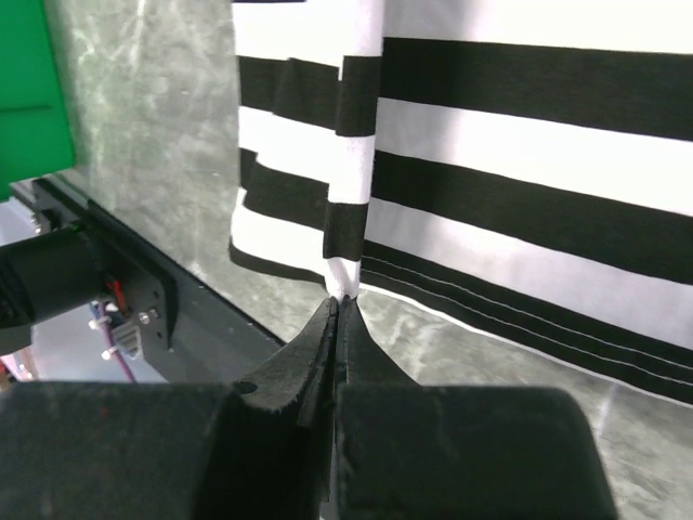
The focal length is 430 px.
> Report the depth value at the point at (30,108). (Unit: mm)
It's 287 mm away.
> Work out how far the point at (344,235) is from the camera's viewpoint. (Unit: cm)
16.1 cm from the camera.
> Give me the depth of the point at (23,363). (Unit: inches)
I'd say 29.1 in.
